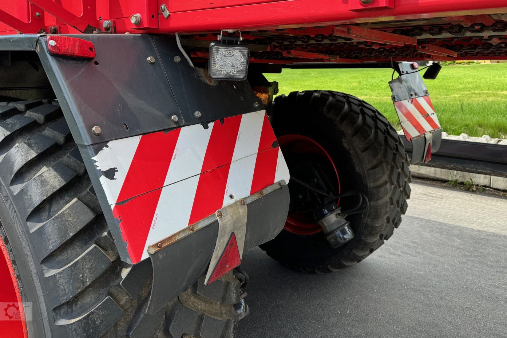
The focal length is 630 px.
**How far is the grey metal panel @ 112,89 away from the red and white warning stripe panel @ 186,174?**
About 0.33 m

